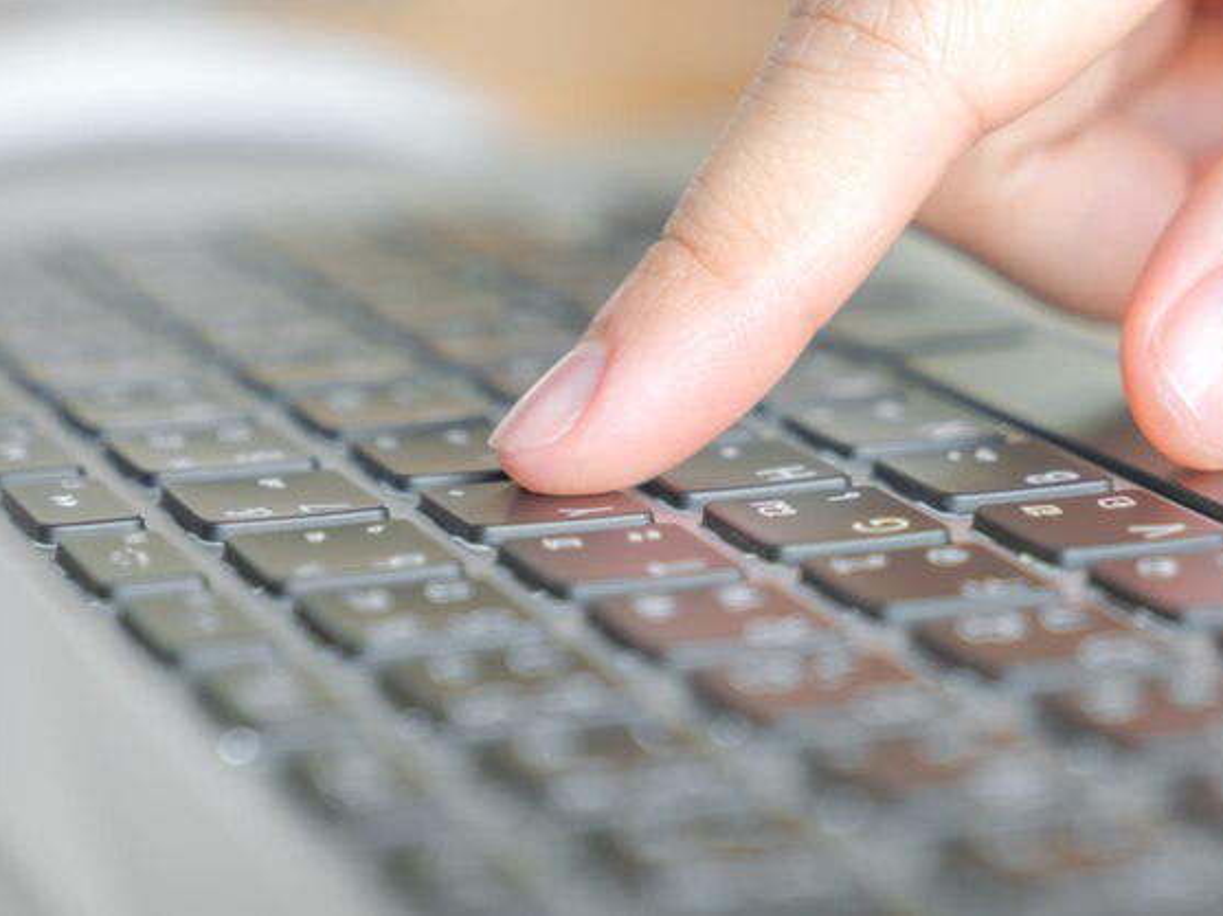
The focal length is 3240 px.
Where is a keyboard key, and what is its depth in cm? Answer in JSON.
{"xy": [1098, 528], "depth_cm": 24.4}
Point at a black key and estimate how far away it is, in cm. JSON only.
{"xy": [1046, 646], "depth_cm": 21.6}
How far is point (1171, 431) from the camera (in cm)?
26.5
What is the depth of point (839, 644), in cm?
21.7
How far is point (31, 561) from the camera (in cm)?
23.9
